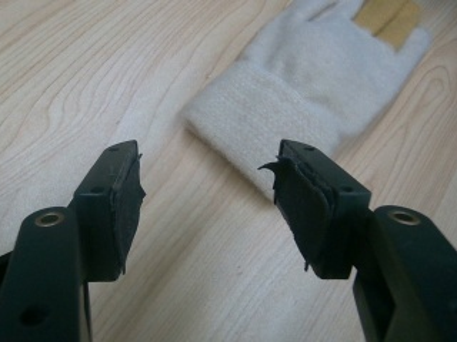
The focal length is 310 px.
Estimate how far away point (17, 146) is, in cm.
15.8
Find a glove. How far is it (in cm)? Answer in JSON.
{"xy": [316, 77], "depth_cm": 16.7}
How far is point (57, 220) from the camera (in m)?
0.073
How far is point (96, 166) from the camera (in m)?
0.089
